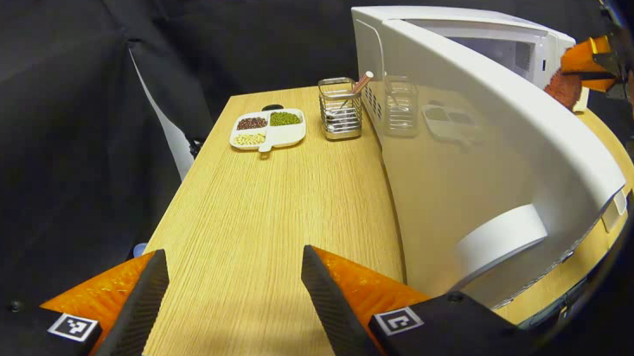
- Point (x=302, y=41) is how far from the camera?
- 0.752 m.
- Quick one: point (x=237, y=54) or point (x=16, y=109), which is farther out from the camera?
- Point (x=237, y=54).
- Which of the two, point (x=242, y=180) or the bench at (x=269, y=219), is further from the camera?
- Point (x=242, y=180).
